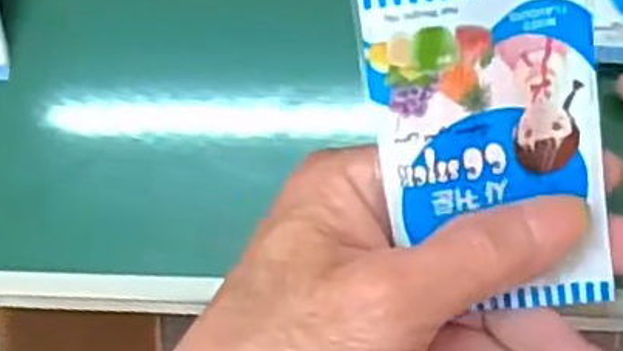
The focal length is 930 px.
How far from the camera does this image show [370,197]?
0.876 feet

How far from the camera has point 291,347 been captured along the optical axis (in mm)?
239

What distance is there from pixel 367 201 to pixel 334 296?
0.113 ft

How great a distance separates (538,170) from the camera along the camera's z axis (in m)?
0.27

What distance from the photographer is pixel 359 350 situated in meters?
0.23

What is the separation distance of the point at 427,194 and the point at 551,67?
0.165 ft

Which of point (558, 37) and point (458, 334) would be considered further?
point (458, 334)

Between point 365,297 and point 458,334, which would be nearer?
point 365,297

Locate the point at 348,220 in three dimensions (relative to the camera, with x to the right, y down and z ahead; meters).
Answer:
(0.011, 0.012, 0.261)

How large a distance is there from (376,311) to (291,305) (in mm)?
23

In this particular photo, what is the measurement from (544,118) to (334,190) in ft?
0.21

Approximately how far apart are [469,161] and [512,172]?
14mm

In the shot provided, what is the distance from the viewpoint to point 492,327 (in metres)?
0.28

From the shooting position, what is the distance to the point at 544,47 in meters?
0.26

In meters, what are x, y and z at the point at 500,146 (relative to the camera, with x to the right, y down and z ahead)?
(0.054, -0.008, 0.262)

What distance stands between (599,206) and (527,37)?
56 mm

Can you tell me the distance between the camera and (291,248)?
0.25 metres

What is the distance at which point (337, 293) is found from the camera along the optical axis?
0.797 ft

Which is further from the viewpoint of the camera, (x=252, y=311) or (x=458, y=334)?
(x=458, y=334)

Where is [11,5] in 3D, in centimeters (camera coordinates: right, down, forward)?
(-11.5, -6.6, 36.3)

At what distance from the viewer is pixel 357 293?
0.24 meters
